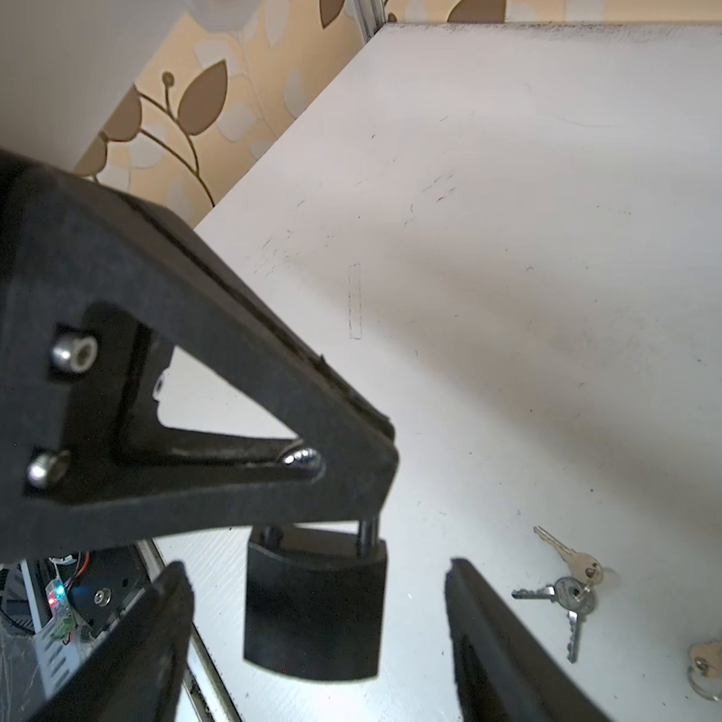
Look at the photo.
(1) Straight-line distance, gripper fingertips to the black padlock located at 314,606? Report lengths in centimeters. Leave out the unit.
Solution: 0.8
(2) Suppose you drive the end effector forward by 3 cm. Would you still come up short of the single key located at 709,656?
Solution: Yes
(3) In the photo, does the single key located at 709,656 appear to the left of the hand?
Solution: No
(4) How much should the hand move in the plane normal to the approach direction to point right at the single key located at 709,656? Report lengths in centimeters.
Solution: right 20.0, down 13.6
